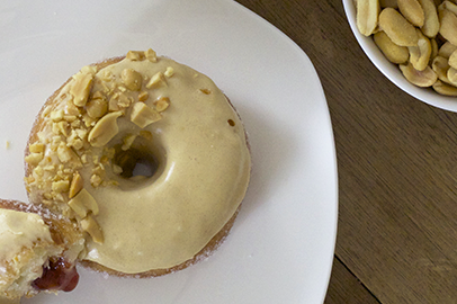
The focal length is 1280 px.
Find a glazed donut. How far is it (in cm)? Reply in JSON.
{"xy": [141, 162], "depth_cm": 54.6}
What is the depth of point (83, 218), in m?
0.499
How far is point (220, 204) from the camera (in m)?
0.507
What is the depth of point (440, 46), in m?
0.535
